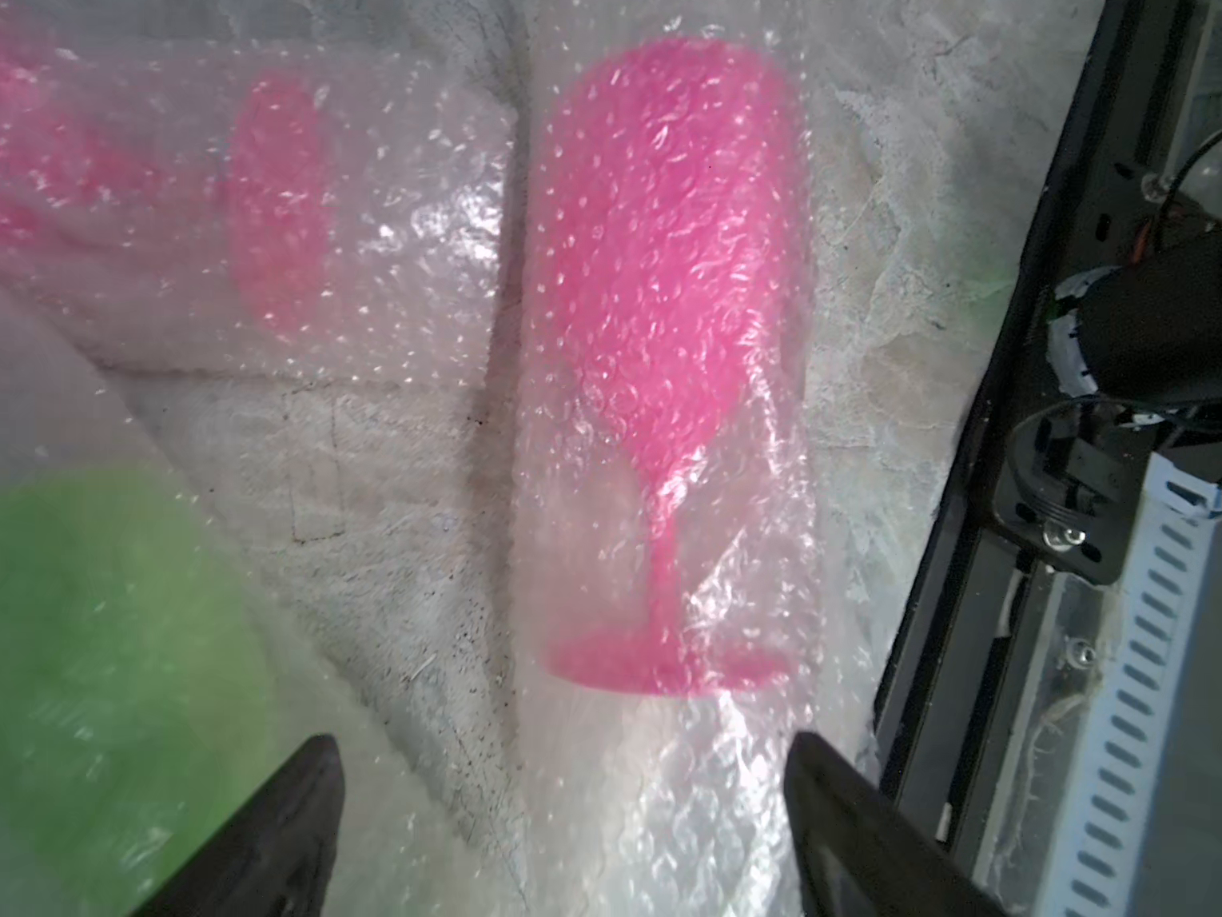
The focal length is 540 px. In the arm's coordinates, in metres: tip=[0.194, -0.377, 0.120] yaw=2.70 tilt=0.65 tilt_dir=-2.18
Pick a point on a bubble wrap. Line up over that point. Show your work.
Bubble wrap: pixel (654, 195)
Going straight down, the gripper lands at: (528, 638)
Error right in the image: about 0.032 m
Error up in the image: about 0.127 m
Image right, in the arm's axes = (cos(yaw), sin(yaw)) = (cos(2.70), sin(2.70)) = (-0.904, 0.427)
Image up, in the arm's axes = (-sin(yaw), cos(yaw)) = (-0.427, -0.904)
Move = error right * image right + error up * image up = 0.032 * (-0.904, 0.427) + 0.127 * (-0.427, -0.904) = (-0.083, -0.101) m
Goal = tip + move = (0.194, -0.377) + (-0.083, -0.101) = (0.111, -0.478) m
Length of the move = sqrt((-0.083)^2 + (-0.101)^2) = 0.131 m
Lined up before moving (within 0.02 m)? 0.131 >= 0.02, so no
